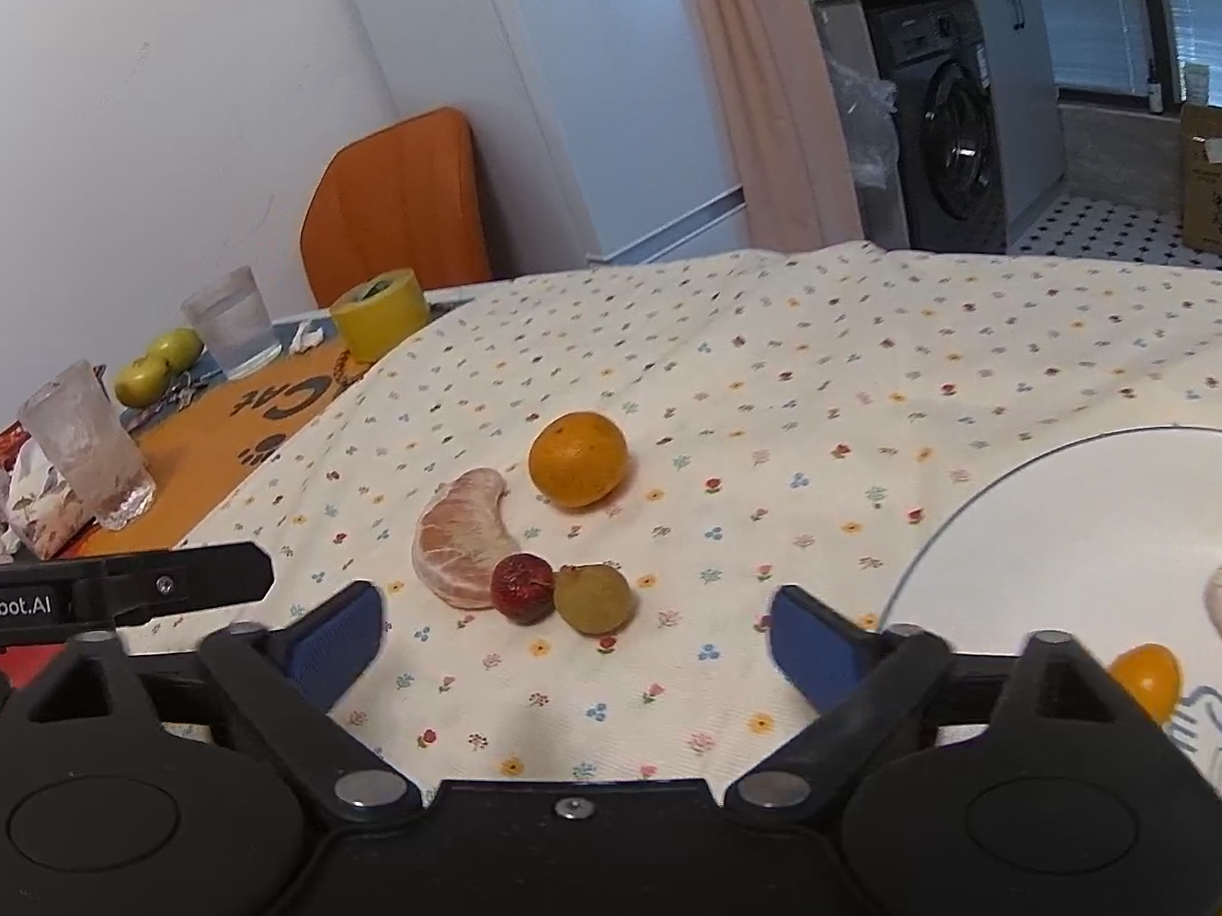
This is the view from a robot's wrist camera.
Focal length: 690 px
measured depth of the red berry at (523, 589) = 25.1 centimeters
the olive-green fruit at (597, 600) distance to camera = 23.4 centimeters
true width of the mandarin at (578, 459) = 4.5 centimeters
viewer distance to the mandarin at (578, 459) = 29.2 centimeters
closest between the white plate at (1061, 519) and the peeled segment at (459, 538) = the white plate
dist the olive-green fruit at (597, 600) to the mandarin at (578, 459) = 7.4 centimeters
